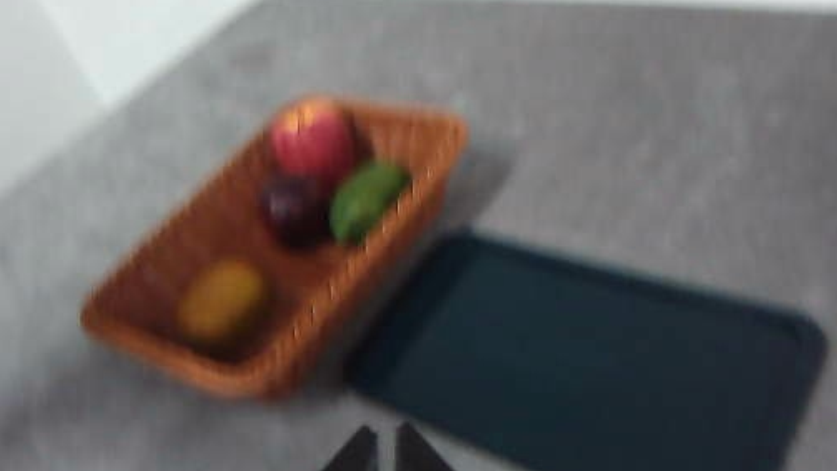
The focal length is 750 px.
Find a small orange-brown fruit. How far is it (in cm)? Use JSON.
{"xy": [223, 300], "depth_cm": 52.1}
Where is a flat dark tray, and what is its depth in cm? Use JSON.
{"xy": [593, 381], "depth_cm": 46.0}
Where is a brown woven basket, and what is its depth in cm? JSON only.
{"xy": [280, 350], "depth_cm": 47.1}
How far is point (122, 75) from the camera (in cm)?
140.4
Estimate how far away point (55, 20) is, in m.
1.391
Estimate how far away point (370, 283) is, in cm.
54.9
